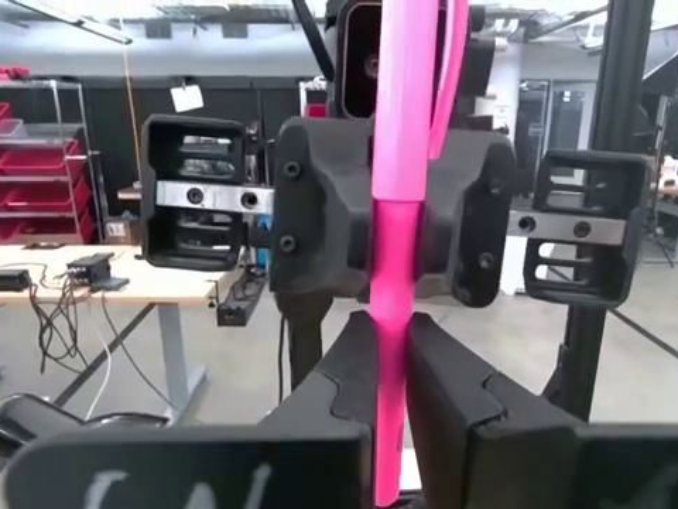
What's the distance between the surface at (28, 75) and the surface at (610, 136)? A rough figure will do.

About 517cm.

distance from camera to the surface at (28, 75)? A rough figure will do.

About 429cm.

Which is at a greater distance from the camera, the surface at (262, 103) or the surface at (632, 44)?

The surface at (262, 103).

farther from camera: the surface at (610, 136) than the surface at (92, 383)? Write 1 for yes and 0 for no.

0

How far would I have to move to get from the surface at (92, 383) to the surface at (632, 44) in a straight line? A rough figure will do.

About 292cm.

Range to the surface at (123, 390)? A rough figure will do.

About 252cm.

